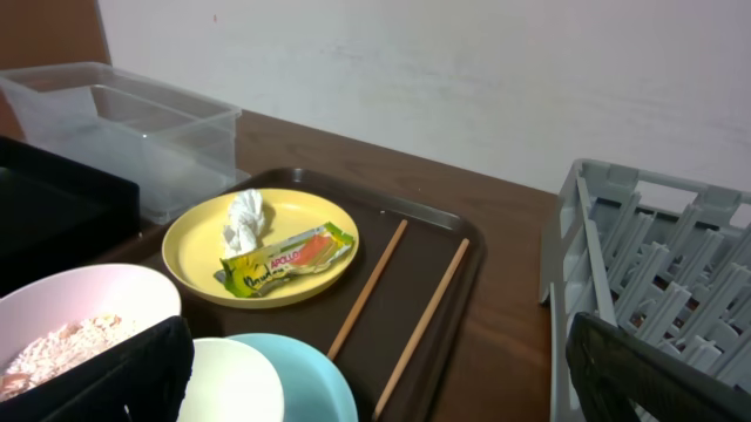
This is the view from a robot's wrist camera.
The plate located at [298, 210] is how far from the camera? Answer in a sentence. Answer: The distance from the camera to the plate located at [298, 210] is 44.3 centimetres.
In this image, is the snack wrapper less than 60 centimetres from the tips of the fingers? Answer: yes
Find the offset of the blue bowl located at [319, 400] from the fingertip point, expressed in the gripper frame. Answer in a sentence. Answer: The move that takes the tool tip to the blue bowl, in its own frame, is 2.9 centimetres left, 11.1 centimetres down and 7.4 centimetres forward.
left or right for the chopstick located at [434, 303]
Answer in a sentence. Answer: With the gripper as reference, the chopstick located at [434, 303] sits to the right.
How far is it from the fingertips to the rice? Answer in a sentence. Answer: Right now, the rice is 26.5 centimetres from the gripper tips.
Compute the distance along the gripper's forward axis from the finger tips to the chopstick located at [434, 303]. Answer in a sentence. Answer: Along the gripper's pointing direction, the chopstick located at [434, 303] lies ahead of the fingertips by 20.5 centimetres.
